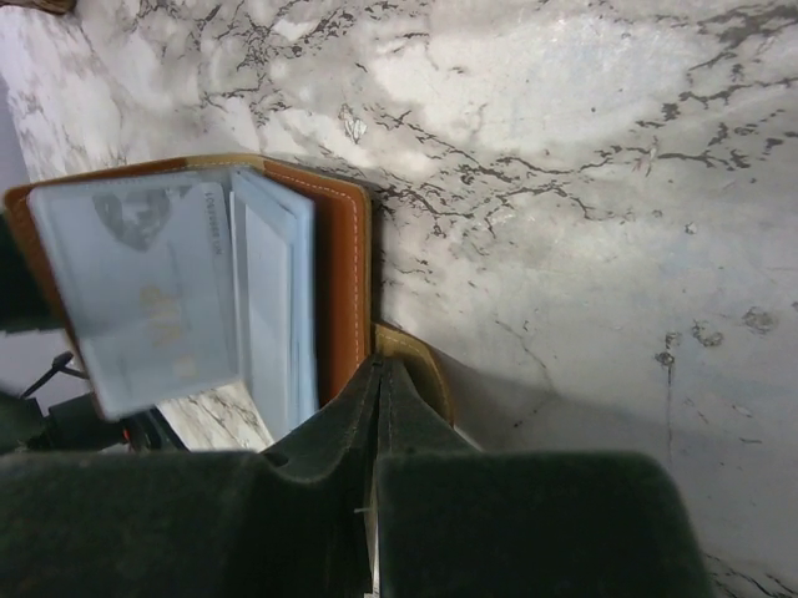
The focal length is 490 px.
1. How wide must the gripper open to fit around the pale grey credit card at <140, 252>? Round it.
6 cm
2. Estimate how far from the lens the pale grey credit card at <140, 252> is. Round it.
17 cm
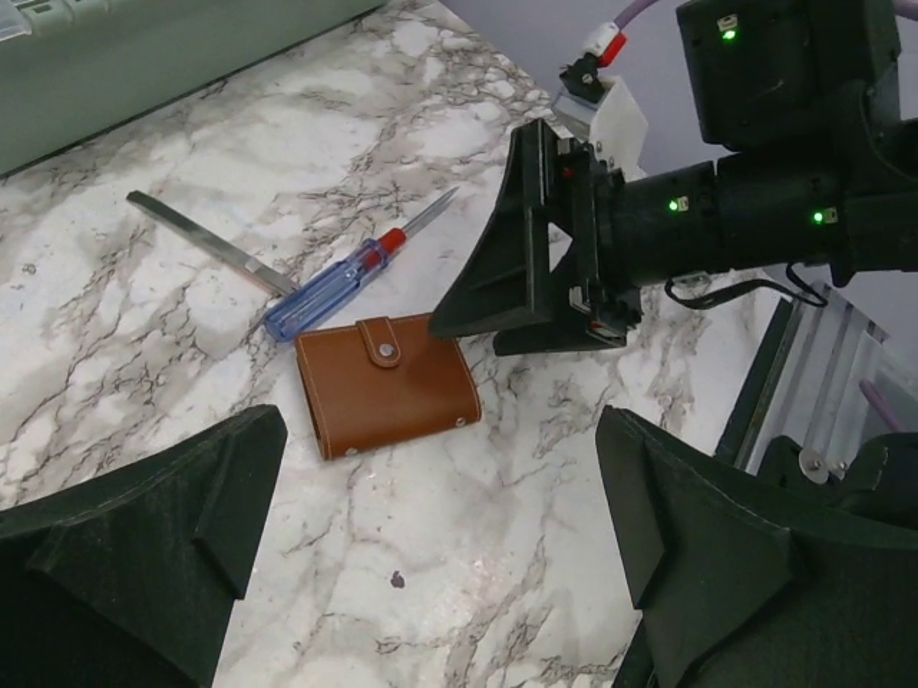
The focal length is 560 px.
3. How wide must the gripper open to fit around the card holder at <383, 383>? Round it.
10 cm
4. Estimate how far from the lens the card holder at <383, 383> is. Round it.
34 cm
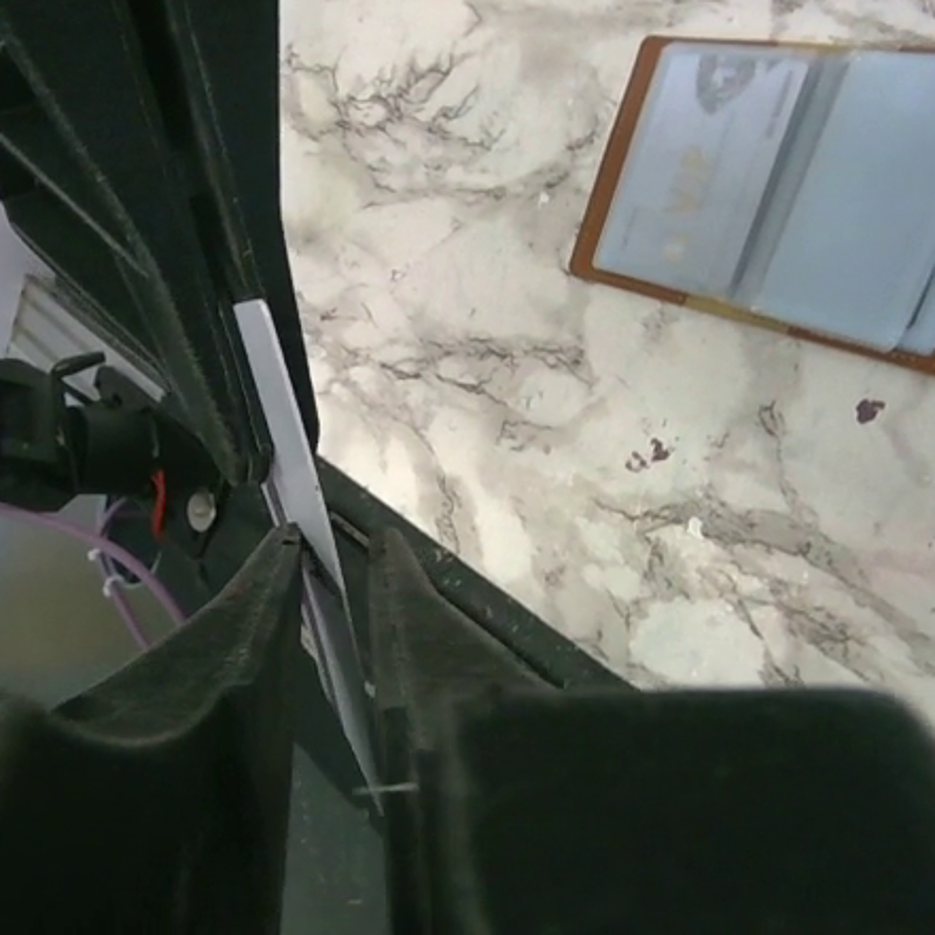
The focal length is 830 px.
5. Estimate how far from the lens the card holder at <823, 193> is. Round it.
29 cm
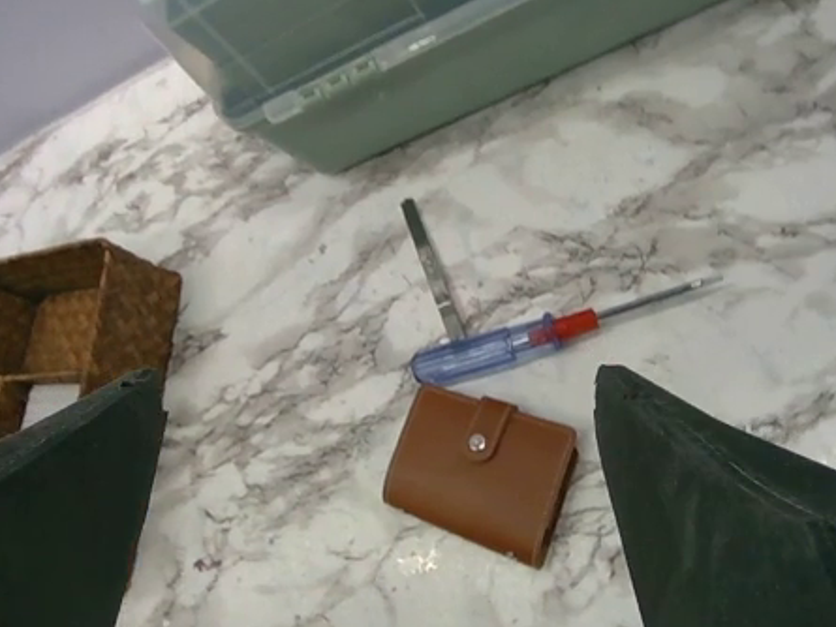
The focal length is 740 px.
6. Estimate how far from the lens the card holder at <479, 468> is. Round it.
43 cm
